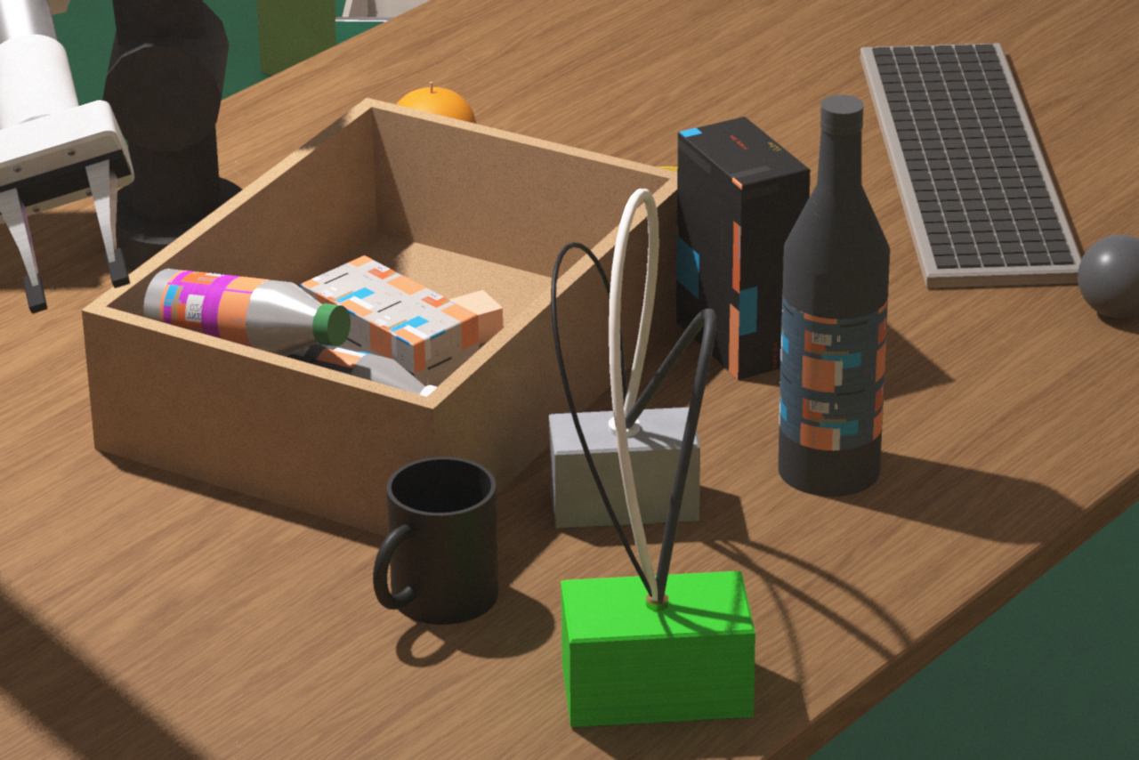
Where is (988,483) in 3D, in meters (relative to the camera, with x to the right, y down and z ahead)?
(0.309, 0.076, 2.512)

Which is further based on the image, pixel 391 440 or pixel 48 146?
pixel 391 440

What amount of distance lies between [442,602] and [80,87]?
2.919 m

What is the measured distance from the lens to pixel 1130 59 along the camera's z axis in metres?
3.132

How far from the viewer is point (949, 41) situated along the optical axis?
316.9 cm

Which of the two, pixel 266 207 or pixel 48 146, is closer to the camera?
pixel 48 146

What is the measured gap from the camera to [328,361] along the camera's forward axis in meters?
2.501

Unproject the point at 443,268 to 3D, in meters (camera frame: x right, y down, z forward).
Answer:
(-0.103, -0.092, 2.795)

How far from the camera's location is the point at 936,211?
2.845 m

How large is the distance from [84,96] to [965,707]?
1944 mm

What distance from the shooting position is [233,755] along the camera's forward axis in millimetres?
2235

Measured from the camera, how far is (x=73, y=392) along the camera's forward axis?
8.644 ft

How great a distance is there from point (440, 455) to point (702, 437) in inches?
9.99

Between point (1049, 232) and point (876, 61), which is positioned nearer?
point (1049, 232)

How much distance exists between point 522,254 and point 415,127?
0.135 m

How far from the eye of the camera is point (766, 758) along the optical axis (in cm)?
223.0

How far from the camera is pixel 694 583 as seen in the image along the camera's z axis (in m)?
2.276
